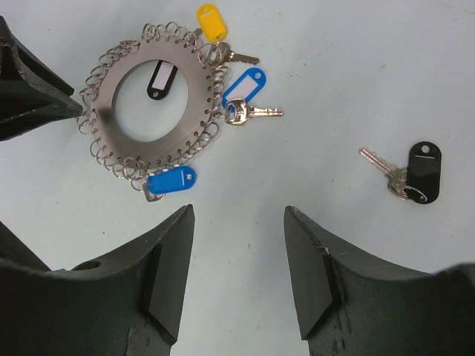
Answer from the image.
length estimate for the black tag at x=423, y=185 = 0.048 m
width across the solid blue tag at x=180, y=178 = 0.019 m
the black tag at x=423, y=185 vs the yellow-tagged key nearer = The black tag
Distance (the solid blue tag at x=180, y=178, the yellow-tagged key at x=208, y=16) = 0.167 m
